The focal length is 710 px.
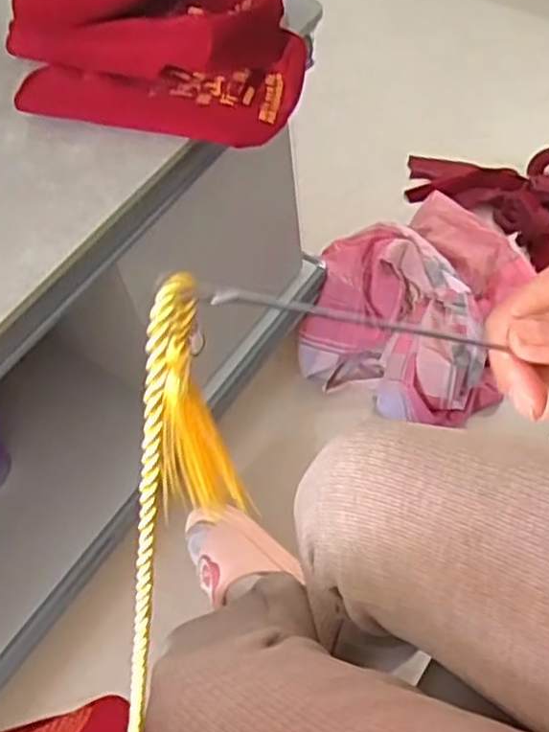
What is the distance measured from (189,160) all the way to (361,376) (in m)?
0.501

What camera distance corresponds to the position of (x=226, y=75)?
56.8cm

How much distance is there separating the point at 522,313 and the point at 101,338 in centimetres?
63.5

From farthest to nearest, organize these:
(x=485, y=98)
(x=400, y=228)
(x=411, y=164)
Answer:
(x=485, y=98) → (x=411, y=164) → (x=400, y=228)

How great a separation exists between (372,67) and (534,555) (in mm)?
1122

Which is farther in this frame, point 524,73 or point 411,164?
point 524,73

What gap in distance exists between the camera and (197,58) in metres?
0.526

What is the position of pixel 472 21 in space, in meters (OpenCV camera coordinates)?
(0.365, -0.627, 1.337)

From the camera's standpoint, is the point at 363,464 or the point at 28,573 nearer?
the point at 363,464

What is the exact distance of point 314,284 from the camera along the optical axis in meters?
0.919

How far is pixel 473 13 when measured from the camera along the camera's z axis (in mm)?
1341

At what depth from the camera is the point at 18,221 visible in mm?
532

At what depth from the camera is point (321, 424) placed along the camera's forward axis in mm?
1096

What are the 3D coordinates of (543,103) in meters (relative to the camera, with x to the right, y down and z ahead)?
(0.471, -0.456, 1.255)

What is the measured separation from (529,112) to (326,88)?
0.360 meters

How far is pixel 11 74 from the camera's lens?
0.606 metres

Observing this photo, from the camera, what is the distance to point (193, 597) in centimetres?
84.8

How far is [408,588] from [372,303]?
1.936ft

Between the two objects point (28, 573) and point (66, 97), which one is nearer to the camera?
point (66, 97)

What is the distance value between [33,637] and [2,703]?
7.5cm

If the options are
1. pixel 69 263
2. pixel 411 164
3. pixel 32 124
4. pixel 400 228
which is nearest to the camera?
pixel 69 263

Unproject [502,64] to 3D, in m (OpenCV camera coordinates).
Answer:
(0.416, -0.545, 1.318)

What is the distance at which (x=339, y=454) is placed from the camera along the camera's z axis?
1.481 feet
